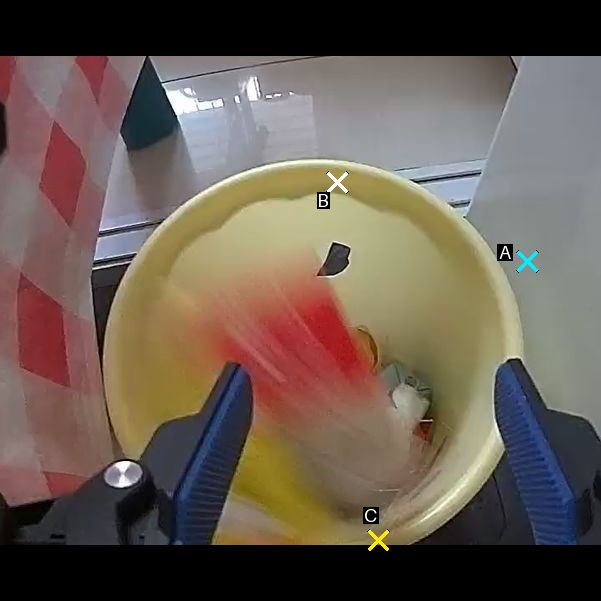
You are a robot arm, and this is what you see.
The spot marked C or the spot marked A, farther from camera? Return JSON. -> {"answer": "spot marked A"}
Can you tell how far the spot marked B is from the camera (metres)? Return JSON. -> {"answer_m": 0.297}
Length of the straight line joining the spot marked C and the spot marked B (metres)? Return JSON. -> {"answer_m": 0.197}
